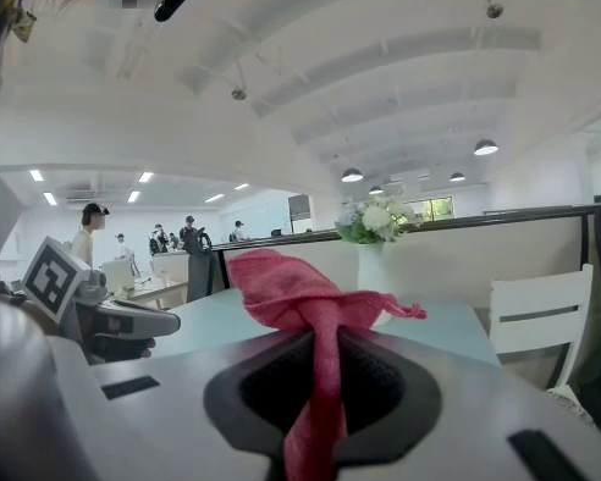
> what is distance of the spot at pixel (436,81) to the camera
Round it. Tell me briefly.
The range from the camera to the spot at pixel (436,81) is 1.95 meters.
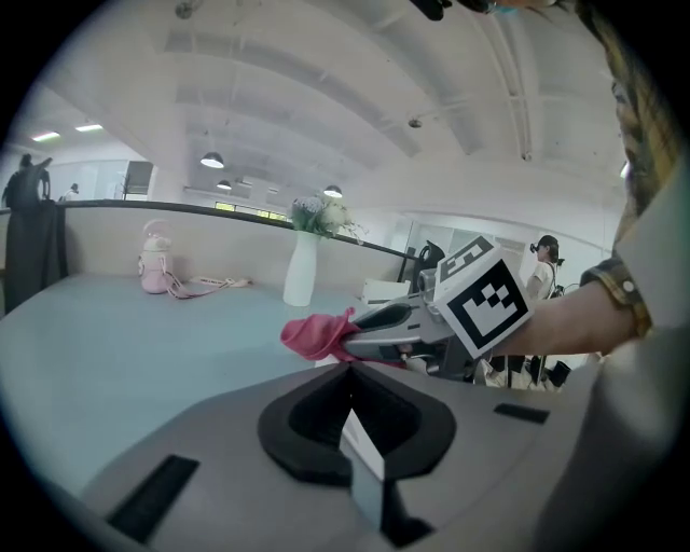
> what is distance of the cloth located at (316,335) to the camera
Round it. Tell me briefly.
The range from the camera to the cloth located at (316,335) is 0.17 meters.
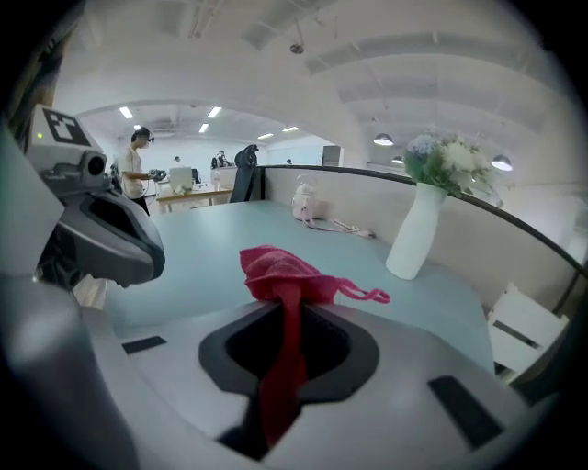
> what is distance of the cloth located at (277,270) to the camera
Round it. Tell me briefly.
The range from the camera to the cloth located at (277,270) is 0.11 meters.
